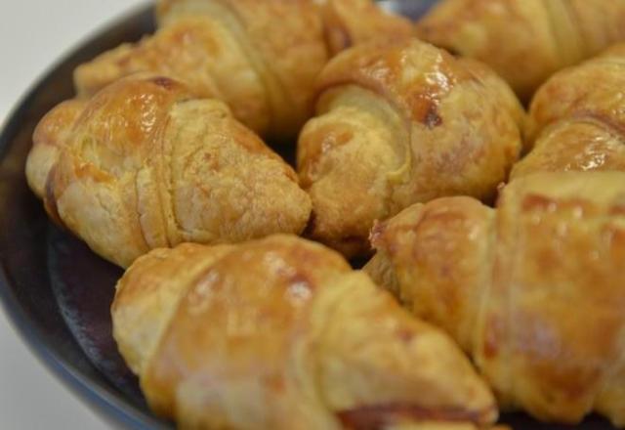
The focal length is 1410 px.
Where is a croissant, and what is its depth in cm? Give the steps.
Position in the image: (159, 171)
Endpoints: (30, 151), (308, 198)
Apparent size = sqrt((308 - 30)^2 + (198 - 151)^2) = 282 px
Actual size: about 9.0 cm
Depth = focal length * actual size / apparent size = 1410 * 9.0 / 282 = 45.0 cm
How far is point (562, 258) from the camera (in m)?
0.39
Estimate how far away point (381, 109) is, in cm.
46.6
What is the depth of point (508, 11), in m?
0.51
